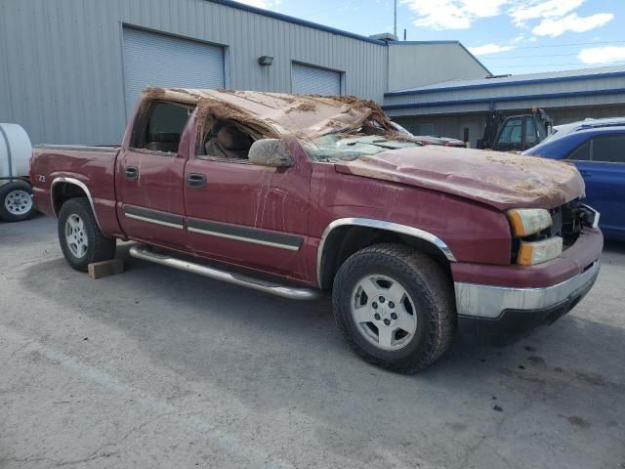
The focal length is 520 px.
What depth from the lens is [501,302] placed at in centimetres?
282

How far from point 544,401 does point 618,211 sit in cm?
420

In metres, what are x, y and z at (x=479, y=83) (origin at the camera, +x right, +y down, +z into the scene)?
(7.09, -6.43, 22.23)

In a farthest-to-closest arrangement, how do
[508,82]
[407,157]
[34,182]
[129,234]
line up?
[508,82]
[34,182]
[129,234]
[407,157]

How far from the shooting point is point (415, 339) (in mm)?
3115

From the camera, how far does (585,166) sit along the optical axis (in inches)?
257

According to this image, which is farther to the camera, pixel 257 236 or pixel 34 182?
pixel 34 182

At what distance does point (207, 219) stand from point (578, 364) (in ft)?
9.29

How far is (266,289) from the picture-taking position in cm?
373

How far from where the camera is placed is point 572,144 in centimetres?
671

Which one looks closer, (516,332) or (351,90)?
(516,332)

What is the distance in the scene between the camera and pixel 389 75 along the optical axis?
22.9 m

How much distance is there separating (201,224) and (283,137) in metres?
1.03

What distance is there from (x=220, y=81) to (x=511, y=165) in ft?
41.9

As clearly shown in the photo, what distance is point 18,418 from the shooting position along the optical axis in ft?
9.14

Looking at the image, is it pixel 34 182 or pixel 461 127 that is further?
pixel 461 127

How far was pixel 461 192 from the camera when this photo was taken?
2875mm

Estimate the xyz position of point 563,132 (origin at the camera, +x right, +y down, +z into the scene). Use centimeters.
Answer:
(353, -143, 733)

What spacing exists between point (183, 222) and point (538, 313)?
2.77 metres

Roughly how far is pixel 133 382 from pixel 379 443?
1.55 m

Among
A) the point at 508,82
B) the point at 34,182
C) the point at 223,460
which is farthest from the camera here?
the point at 508,82

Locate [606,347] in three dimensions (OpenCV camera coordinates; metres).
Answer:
(2.10, 0.80, 3.72)

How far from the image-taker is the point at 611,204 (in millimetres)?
6289
